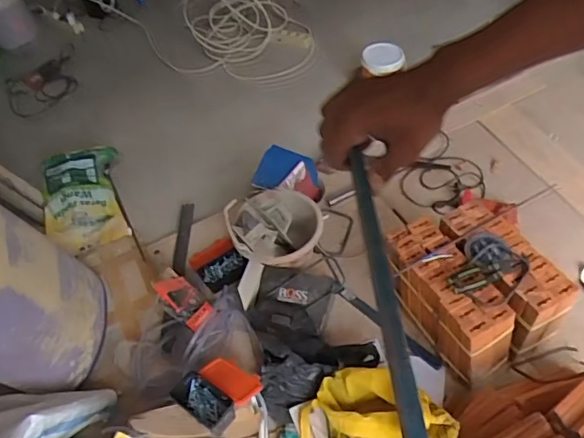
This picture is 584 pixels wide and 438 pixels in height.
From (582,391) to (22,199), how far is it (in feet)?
5.187

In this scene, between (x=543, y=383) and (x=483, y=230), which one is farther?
(x=483, y=230)

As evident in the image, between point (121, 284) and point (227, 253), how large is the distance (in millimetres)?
350

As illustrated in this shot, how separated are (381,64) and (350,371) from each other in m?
1.179

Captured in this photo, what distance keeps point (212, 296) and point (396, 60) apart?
1106mm

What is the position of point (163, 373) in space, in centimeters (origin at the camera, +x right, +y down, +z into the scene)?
(-32.9, 39.4, 131.2)

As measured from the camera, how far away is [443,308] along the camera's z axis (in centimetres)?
115.9

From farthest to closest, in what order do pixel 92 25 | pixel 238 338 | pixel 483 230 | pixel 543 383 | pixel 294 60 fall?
pixel 92 25
pixel 294 60
pixel 238 338
pixel 483 230
pixel 543 383

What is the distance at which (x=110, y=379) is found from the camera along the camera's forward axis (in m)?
1.318

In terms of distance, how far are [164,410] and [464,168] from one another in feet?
3.779

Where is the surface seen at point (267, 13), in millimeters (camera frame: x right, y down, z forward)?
(-107, -889, 2257)

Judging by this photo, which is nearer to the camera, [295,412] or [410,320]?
[295,412]

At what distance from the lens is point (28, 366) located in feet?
3.939

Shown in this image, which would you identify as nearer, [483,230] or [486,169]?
[483,230]

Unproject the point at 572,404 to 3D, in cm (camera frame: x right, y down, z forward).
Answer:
(52.5, 34.7, 96.1)

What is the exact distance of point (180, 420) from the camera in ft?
3.726

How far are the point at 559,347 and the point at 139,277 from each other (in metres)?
1.188

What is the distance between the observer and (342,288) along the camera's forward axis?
1.431 metres

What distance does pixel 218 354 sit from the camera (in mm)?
1315

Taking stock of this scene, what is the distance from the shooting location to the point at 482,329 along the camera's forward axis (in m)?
1.115

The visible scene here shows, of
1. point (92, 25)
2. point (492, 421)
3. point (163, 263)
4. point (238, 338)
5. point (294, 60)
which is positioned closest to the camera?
point (492, 421)

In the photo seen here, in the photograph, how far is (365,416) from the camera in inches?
43.28

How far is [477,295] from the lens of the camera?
3.813 ft
